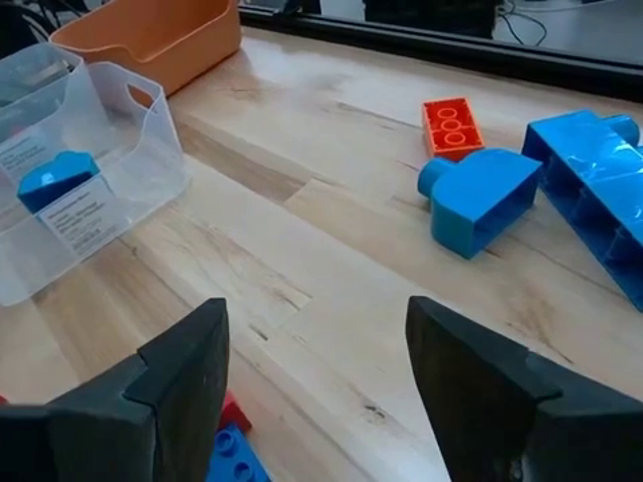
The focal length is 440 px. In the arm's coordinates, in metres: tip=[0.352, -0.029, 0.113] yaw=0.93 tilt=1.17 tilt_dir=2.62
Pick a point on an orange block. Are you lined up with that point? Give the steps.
Orange block: pixel (453, 129)
Where the gripper would land if it went straight down: (372, 474)
Offset right in the image ≈ 0.095 m
Offset up in the image ≈ 0.218 m
Image right, in the arm's axes = (cos(yaw), sin(yaw)) = (cos(0.93), sin(0.93)) = (0.598, 0.802)
Image up, in the arm's axes = (-sin(yaw), cos(yaw)) = (-0.802, 0.598)
Move = offset right × image right + offset up × image up = 0.095 × (0.598, 0.802) + 0.218 × (-0.802, 0.598) = (-0.118, 0.207) m
Target = tip + move = (0.352, -0.029) + (-0.118, 0.207) = (0.234, 0.178) m
Distance to move = √((-0.118)² + 0.207²) = 0.238 m
Lined up (within 0.02 m)? 0.238 ≥ 0.02, so no
